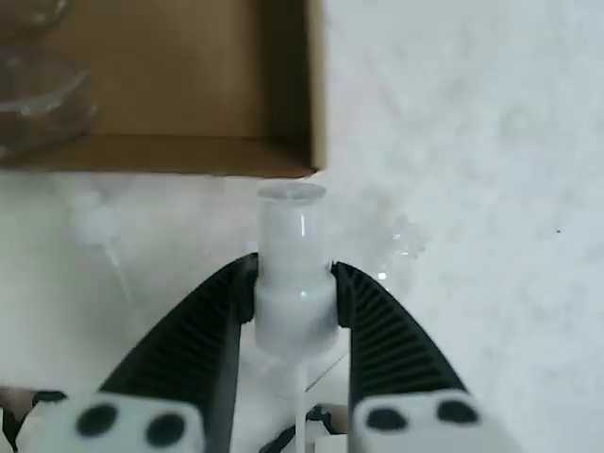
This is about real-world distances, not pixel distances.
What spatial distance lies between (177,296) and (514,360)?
0.634 feet

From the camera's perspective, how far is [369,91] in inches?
7.51

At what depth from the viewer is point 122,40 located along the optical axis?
0.187 m

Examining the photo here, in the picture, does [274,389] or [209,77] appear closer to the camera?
[209,77]

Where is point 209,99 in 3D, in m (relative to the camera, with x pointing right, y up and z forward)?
(-0.046, 0.058, 0.195)

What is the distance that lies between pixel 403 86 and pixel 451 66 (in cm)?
2.2

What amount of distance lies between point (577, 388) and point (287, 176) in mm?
220

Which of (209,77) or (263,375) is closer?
(209,77)

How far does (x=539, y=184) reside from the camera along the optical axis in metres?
0.204

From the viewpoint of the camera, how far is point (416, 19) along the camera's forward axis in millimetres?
179

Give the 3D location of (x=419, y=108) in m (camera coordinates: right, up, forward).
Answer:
(0.049, 0.054, 0.193)

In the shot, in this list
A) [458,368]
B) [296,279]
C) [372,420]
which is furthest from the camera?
[458,368]

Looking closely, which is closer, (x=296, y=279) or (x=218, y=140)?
(x=296, y=279)

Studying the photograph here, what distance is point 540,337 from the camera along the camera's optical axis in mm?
236

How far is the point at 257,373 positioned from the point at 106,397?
182 mm

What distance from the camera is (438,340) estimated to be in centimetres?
24.0

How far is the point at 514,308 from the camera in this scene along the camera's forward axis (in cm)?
23.0

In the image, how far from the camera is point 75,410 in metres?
0.076

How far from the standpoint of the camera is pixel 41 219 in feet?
0.732

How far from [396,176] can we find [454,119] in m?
0.036

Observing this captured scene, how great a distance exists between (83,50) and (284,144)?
0.321 ft

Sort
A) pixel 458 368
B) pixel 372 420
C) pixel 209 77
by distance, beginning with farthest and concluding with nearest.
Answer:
pixel 458 368, pixel 209 77, pixel 372 420

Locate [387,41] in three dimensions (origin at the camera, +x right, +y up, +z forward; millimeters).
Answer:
(33, 79, 182)
